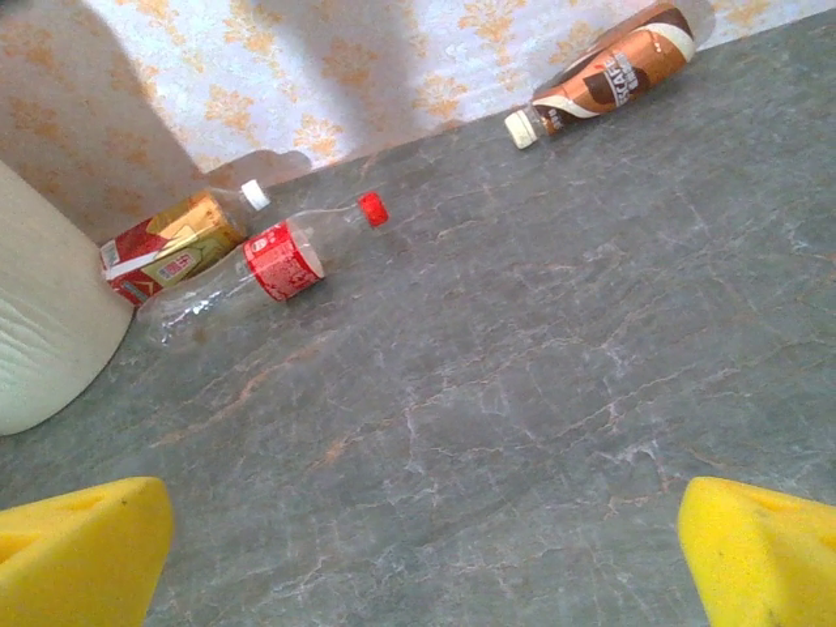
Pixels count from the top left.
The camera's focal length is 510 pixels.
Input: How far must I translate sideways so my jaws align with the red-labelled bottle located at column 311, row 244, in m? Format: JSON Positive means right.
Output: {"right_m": -0.106}
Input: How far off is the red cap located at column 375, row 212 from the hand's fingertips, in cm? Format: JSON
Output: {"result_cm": 38.0}
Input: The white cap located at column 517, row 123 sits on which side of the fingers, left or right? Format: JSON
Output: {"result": "right"}
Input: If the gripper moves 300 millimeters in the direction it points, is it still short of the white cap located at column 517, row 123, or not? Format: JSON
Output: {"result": true}
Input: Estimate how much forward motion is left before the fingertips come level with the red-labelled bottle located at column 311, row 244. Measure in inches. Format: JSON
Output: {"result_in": 15.4}
